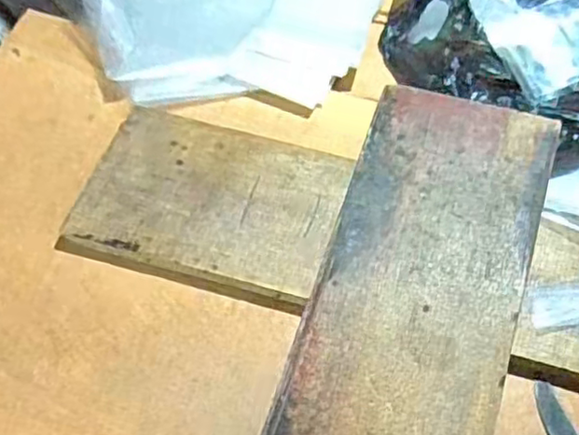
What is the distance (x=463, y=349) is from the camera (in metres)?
0.51

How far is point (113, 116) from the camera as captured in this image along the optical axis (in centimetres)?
74.1

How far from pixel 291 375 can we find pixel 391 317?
100 millimetres

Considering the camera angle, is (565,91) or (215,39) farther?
(215,39)

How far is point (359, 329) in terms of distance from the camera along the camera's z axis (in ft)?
1.75

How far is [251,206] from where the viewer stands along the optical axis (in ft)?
2.08

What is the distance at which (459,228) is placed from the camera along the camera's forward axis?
1.861ft

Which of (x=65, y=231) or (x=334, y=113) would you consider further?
(x=334, y=113)

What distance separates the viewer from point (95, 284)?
0.63m

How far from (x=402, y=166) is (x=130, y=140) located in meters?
0.28

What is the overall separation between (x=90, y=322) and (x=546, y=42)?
55.4 centimetres

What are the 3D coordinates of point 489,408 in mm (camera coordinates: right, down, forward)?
(166, 158, 490)

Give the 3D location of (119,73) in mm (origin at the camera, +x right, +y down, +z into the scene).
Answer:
(-176, -148, 723)

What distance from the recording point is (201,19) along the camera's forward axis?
77.9cm

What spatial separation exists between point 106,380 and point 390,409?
25.8 centimetres

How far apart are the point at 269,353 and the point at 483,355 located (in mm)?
196

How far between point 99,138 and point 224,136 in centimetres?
14.2

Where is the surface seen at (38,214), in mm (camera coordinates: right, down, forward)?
(-250, 1, 678)

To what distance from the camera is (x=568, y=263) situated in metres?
0.57

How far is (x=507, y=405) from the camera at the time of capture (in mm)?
525
